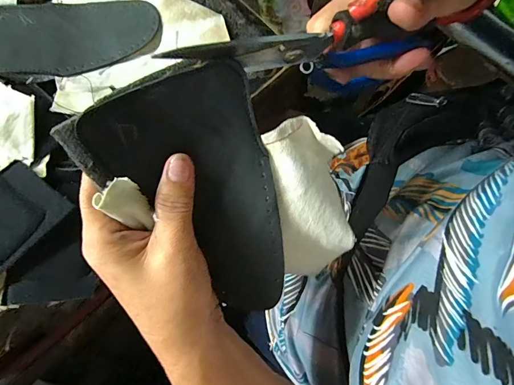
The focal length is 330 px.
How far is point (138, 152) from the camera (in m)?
0.188
